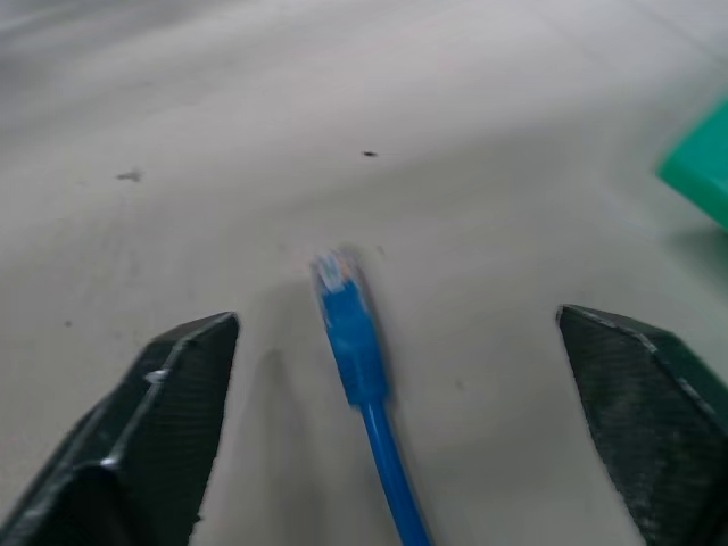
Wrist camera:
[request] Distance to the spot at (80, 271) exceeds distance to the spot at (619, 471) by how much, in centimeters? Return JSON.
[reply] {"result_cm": 5.8}
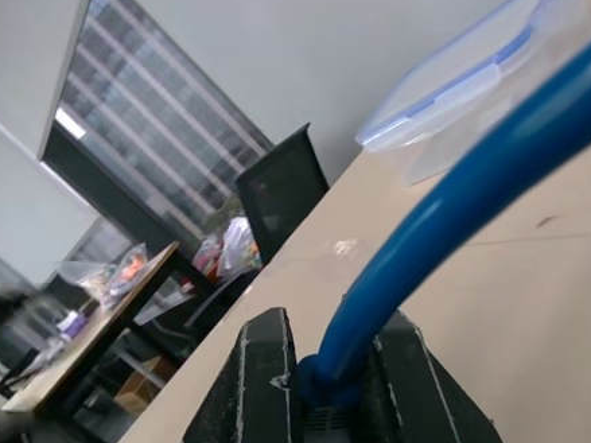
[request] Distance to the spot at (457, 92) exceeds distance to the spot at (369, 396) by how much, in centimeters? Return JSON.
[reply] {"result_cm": 29.6}
